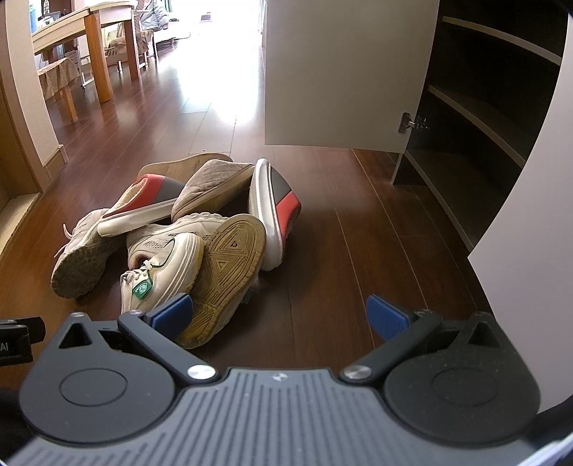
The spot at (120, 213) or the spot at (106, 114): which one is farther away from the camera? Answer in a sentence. Of the spot at (120, 213) and the spot at (106, 114), the more distant from the viewpoint is the spot at (106, 114).
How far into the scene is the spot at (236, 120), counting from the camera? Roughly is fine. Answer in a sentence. From the viewpoint of this photo, the spot at (236, 120) is 104 centimetres away.
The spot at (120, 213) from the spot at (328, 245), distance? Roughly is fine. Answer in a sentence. The vector from the spot at (120, 213) to the spot at (328, 245) has a length of 44 centimetres.
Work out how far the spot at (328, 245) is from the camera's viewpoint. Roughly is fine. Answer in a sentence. The spot at (328, 245) has a depth from the camera of 59 centimetres.
